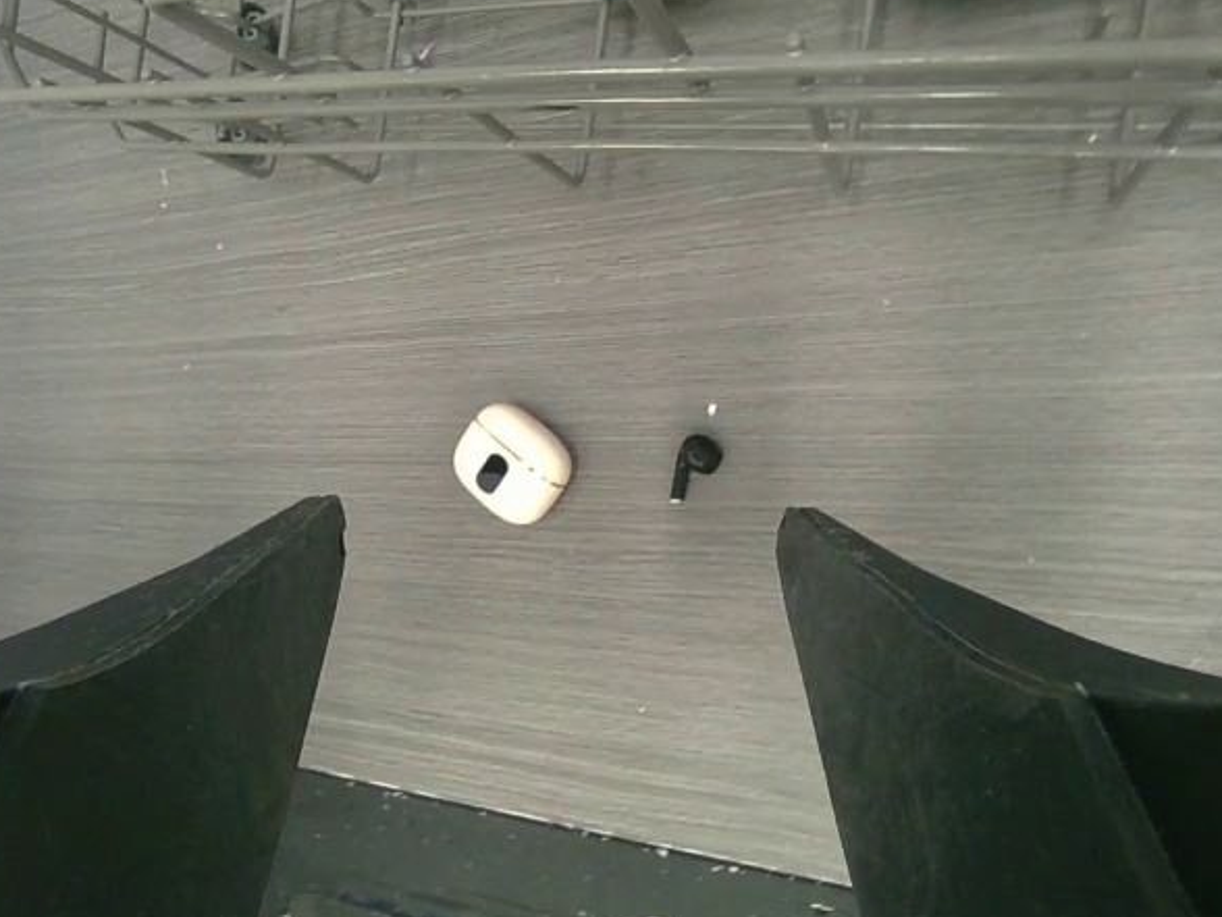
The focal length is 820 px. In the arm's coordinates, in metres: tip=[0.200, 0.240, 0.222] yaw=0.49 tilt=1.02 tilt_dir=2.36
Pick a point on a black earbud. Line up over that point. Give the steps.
Black earbud: pixel (701, 454)
Going straight down, the gripper lands at: (782, 511)
Error right in the image ≈ -0.031 m
Error up in the image ≈ 0.023 m
Image right, in the arm's axes = (cos(yaw), sin(yaw)) = (cos(0.49), sin(0.49)) = (0.882, 0.471)
Image up, in the arm's axes = (-sin(yaw), cos(yaw)) = (-0.471, 0.882)
Move = error right * image right + error up * image up = -0.031 * (0.882, 0.471) + 0.023 * (-0.471, 0.882) = (-0.038, 0.006) m
New position = tip + move = (0.200, 0.240) + (-0.038, 0.006) = (0.162, 0.246) m
Distance to move = sqrt((-0.038)^2 + 0.006^2) = 0.038 m
Lined up already (within 0.02 m)? 0.038 >= 0.02, so no
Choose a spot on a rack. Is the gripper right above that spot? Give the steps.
Rack: pixel (969, 100)
Going straight down, the gripper lands at: (782, 511)
Error right in the image ≈ 0.072 m
Error up in the image ≈ 0.100 m
Image right, in the arm's axes = (cos(yaw), sin(yaw)) = (cos(0.49), sin(0.49)) = (0.882, 0.471)
Image up, in the arm's axes = (-sin(yaw), cos(yaw)) = (-0.471, 0.882)
Move = error right * image right + error up * image up = 0.072 * (0.882, 0.471) + 0.100 * (-0.471, 0.882) = (0.016, 0.122) m
New position = tip + move = (0.200, 0.240) + (0.016, 0.122) = (0.216, 0.362) m
Distance to move = sqrt(0.016^2 + 0.122^2) = 0.123 m
Lined up (within 0.02 m)? 0.123 >= 0.02, so no
